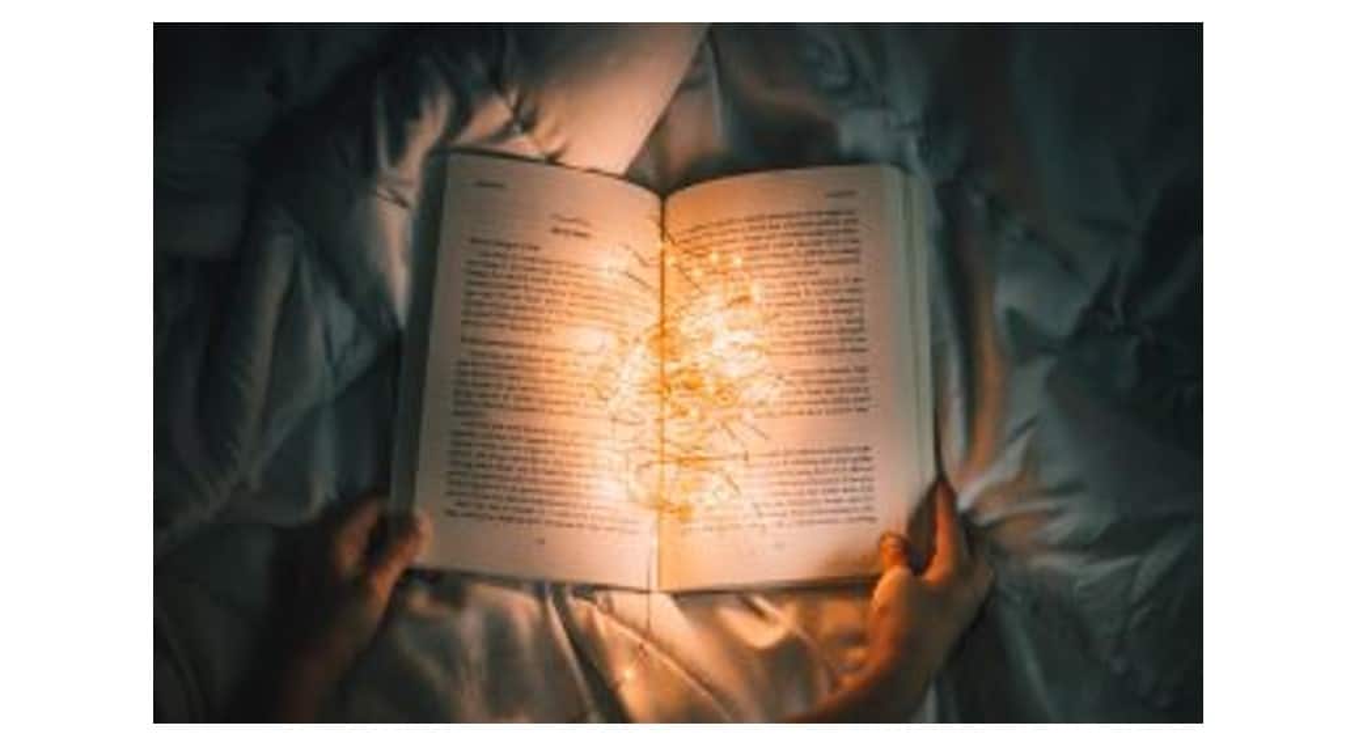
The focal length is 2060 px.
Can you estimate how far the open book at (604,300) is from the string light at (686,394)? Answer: 2.5 inches
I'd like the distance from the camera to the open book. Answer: 40.4 inches
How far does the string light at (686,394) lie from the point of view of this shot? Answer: 40.1 inches
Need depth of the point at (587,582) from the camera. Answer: 39.2 inches
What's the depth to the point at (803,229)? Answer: 40.7 inches
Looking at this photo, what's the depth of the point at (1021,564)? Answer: 38.8 inches
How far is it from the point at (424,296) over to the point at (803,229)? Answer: 7.6 inches
